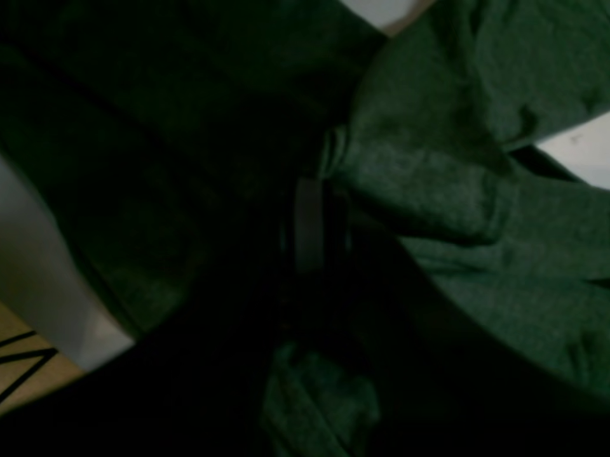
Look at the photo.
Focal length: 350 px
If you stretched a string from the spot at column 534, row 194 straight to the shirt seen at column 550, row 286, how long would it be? 46 mm
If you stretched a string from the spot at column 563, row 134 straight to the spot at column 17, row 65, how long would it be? 314 mm
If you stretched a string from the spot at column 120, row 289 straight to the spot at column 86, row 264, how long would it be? 26 mm
